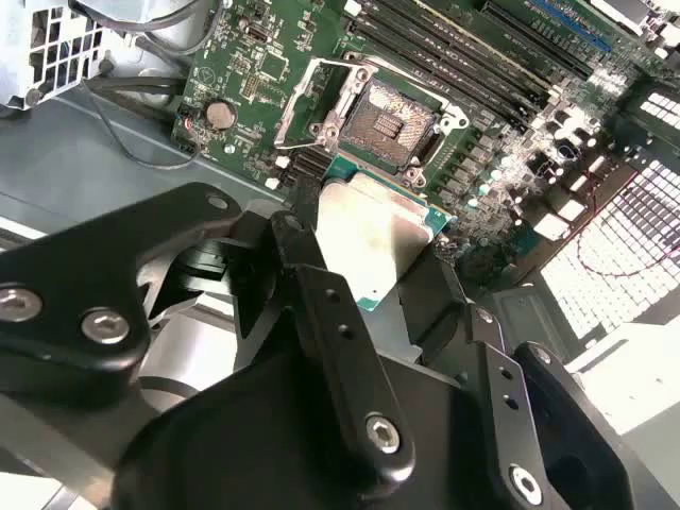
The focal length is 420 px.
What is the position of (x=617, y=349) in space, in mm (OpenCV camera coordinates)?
(171, 59, 254)

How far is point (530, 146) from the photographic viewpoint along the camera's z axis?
1.045 feet

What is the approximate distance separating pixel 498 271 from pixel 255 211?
31.2cm

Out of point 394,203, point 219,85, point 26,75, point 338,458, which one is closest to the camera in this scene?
point 338,458

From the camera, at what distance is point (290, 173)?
33.2 centimetres

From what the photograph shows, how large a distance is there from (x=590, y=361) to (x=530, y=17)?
0.730 feet

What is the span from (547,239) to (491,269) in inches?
2.31

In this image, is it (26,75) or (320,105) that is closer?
(26,75)

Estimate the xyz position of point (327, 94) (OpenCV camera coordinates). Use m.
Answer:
(-0.008, -0.114, 0.301)

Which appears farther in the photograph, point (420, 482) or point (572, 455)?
point (572, 455)

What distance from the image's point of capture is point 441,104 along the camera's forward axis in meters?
0.302

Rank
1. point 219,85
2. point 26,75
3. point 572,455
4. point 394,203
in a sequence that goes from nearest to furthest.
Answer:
point 572,455
point 394,203
point 26,75
point 219,85

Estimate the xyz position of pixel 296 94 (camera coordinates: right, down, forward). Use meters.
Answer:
(-0.030, -0.114, 0.301)

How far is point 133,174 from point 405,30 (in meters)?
0.204

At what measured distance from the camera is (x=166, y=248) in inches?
3.36

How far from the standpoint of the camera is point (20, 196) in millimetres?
220

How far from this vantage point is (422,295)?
14.4 centimetres

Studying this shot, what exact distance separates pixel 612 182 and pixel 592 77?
7.7 cm

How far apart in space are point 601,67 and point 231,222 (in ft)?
0.978

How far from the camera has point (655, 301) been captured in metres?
0.243

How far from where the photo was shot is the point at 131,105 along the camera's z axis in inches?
12.78

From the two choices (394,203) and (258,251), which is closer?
(258,251)

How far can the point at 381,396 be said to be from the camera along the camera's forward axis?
70 mm
